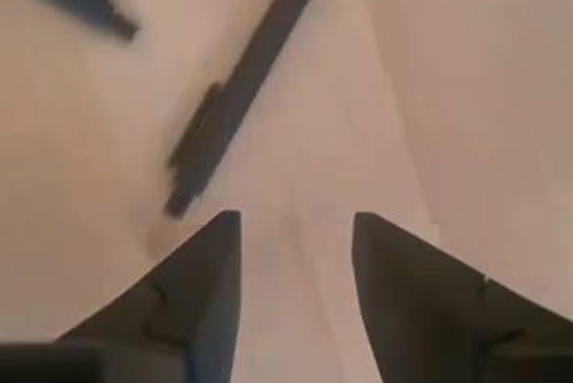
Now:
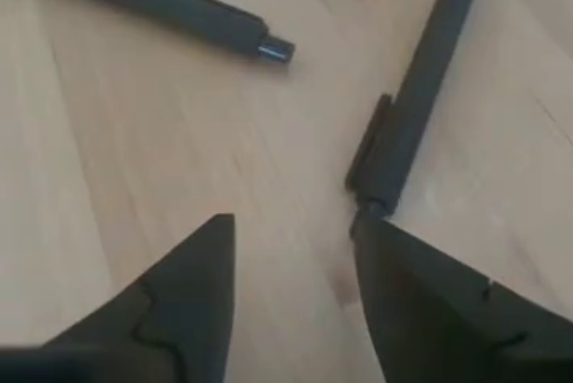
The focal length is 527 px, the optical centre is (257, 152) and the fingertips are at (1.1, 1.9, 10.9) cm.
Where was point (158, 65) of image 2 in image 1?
[3, 19]
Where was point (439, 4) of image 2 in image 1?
out of view
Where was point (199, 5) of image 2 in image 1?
out of view
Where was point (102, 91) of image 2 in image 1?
out of view
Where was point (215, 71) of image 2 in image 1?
[58, 27]
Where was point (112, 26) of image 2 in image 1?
out of view
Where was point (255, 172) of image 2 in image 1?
[91, 138]
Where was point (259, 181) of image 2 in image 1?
[93, 144]
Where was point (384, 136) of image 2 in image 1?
[209, 122]
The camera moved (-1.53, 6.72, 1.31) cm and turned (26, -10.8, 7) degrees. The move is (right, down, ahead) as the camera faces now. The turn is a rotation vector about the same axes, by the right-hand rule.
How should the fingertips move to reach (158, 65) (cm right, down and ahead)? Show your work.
Same point in image 1: (3, 19)
Lens distortion: small
Corrected for the turn = (3, 19) rotated by (-26, 10.8, -7) degrees = (118, 288)
Shift in y = 288 − 65 = 223 px
Pixels from centre = 288 − 152 = 136 px
Depth = (focal length × move down − pixels from centre × move ahead) ÷ shift = (527 × 6.72 − 136 × 1.31) ÷ 223 = (3541.44 − 178.16) ÷ 223 = 3363.28 ÷ 223 = 15.1 cm
Right of the camera = (x − centre x) × depth ÷ focal length = (158 − 257) × 15.1 ÷ 527 = -2.8 cm
Down from the camera = (y − centre y) × depth ÷ focal length = (65 − 152) × 15.1 ÷ 527 = -2.5 cm
From the fingertips = (right, down, depth) − fingertips = (-2.8, -2.5, 15.1) − (1.1, 1.9, 10.9) = (-3.9, -4.4, 4.2) cm
Between the fingers? no
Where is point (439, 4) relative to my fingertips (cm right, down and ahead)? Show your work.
Same point in image 1: out of view, so can't triangulate
Depth by eye ≈ 16.0 cm
Right of the camera = (x − centre x) × depth ÷ focal length = (439 − 257) × 16.0 ÷ 527 = 5.5 cm
Down from the camera = (y − centre y) × depth ÷ focal length = (4 − 152) × 16.0 ÷ 527 = -4.5 cm
From the fingertips = (right, down, depth) − fingertips = (5.5, -4.5, 16.0) − (1.1, 1.9, 10.9) = (4.4, -6.4, 5.1) cm
Between the fingers? no
